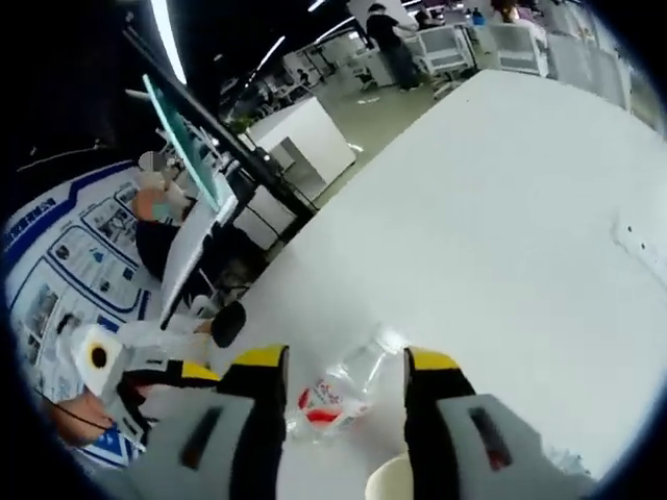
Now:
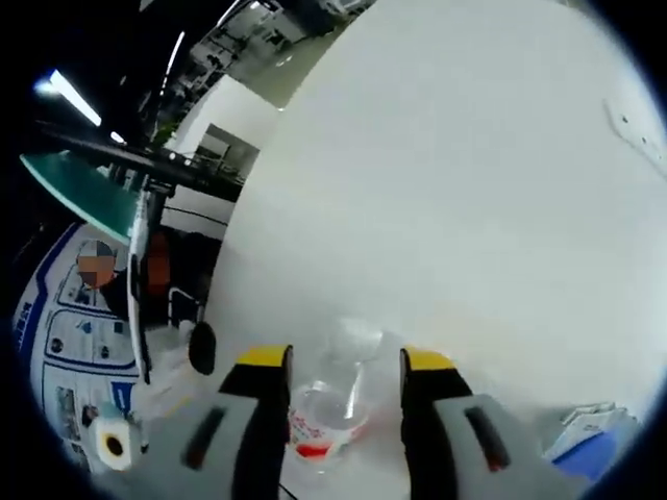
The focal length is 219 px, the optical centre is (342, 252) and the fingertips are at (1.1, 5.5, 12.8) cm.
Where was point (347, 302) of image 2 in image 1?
[378, 309]
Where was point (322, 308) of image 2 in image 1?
[351, 311]
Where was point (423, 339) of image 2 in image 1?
[430, 347]
